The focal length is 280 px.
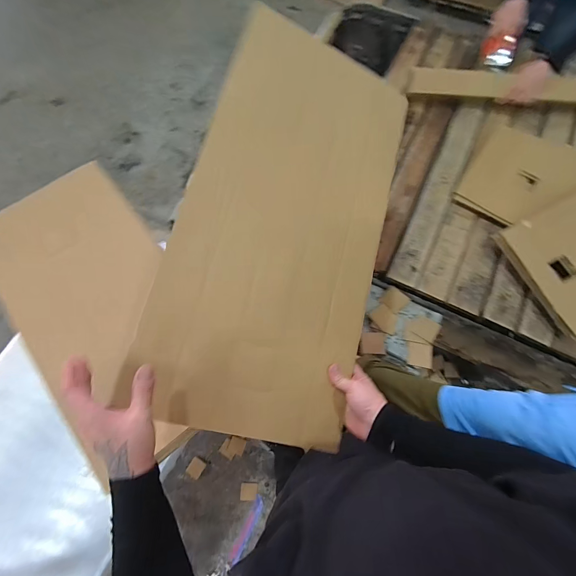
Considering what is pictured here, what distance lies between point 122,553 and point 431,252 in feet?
3.15

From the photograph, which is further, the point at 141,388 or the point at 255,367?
the point at 255,367

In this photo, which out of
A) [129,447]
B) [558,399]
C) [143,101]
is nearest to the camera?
[129,447]

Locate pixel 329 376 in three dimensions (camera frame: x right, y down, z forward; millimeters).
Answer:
(69, 149, 470)

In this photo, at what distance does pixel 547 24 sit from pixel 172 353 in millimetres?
1831

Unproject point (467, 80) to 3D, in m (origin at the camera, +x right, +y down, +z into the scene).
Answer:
(0.645, -0.745, 1.048)

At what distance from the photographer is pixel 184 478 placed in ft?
3.90

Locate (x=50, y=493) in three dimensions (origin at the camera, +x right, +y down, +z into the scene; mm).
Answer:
(-531, 461, 625)

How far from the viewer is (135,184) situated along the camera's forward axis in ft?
5.42

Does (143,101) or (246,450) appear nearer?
(246,450)

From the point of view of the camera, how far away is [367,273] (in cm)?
52.0

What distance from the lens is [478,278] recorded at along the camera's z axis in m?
0.88

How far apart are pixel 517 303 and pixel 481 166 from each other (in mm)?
503

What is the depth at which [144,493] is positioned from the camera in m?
0.32

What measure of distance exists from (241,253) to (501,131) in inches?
44.89

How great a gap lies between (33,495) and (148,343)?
0.60 m

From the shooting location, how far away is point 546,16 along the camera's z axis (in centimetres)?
116.1

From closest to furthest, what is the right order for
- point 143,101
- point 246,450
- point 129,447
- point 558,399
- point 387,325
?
point 129,447, point 558,399, point 387,325, point 246,450, point 143,101

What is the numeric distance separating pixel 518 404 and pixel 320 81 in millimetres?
652

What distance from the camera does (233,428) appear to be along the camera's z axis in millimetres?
415

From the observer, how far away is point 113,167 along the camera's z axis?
1.73 metres

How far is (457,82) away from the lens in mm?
1058

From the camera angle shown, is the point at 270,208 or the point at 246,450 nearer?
the point at 270,208
